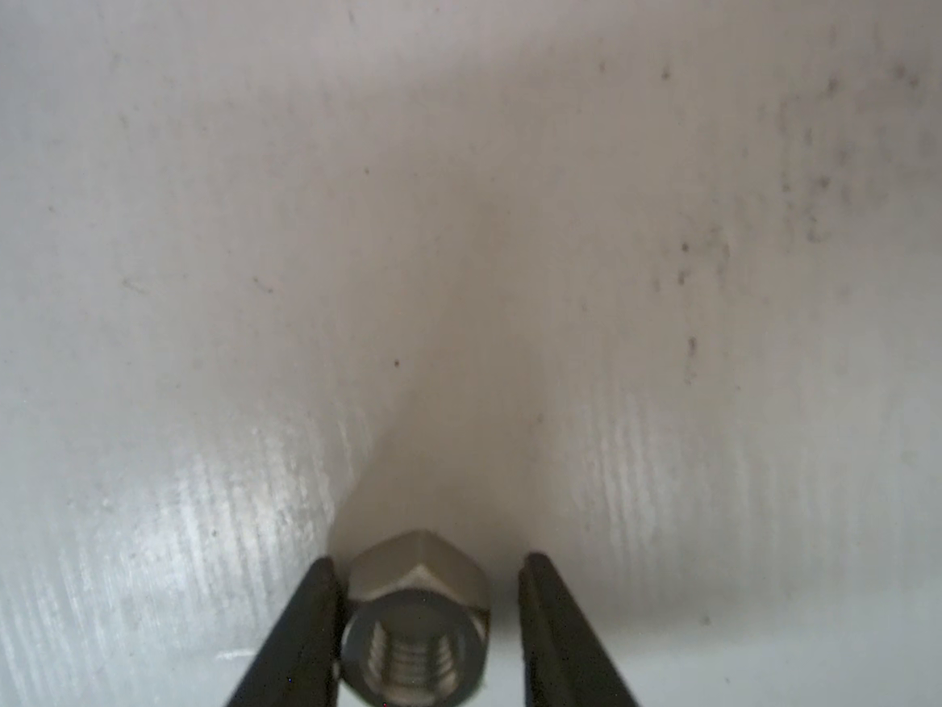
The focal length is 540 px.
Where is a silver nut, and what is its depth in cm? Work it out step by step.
Location: (416, 633)
Opposite edges: (348, 619), (488, 632)
Size in pixels = √((488 − 348)² + (632 − 619)²) = 141 px
Physical size ≈ 2.2 cm
Depth = focal length × physical size / size in pixels = 540 × 2.2 / 141 = 8.4 cm
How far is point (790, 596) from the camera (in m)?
0.099
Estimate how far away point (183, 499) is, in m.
0.094
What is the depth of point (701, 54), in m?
0.085
